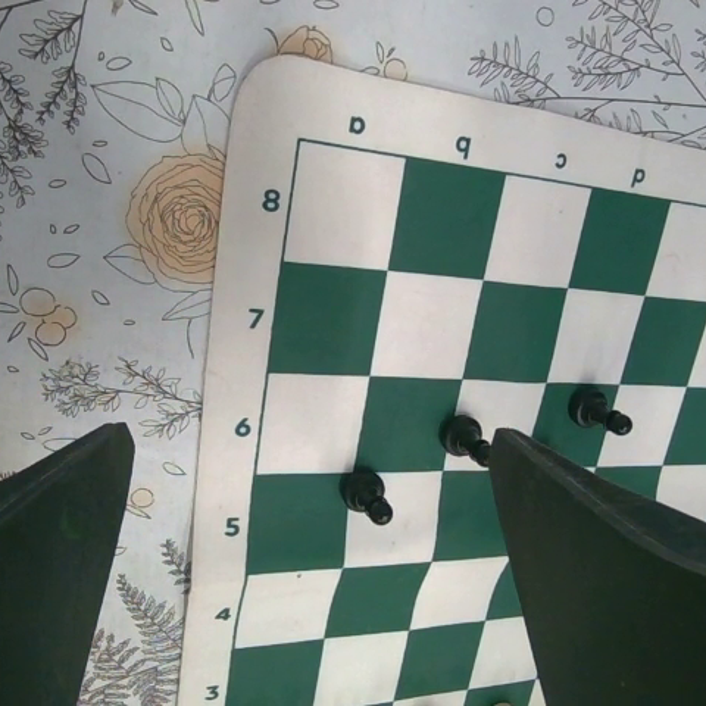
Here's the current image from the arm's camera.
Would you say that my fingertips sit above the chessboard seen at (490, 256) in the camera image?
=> no
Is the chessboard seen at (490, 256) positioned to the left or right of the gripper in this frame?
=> right
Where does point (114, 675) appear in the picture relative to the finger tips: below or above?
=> below
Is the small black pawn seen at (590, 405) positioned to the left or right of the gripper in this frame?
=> right
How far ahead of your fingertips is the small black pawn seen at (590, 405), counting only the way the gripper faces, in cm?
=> 6 cm
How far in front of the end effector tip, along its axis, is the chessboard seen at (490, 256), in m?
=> 0.09 m
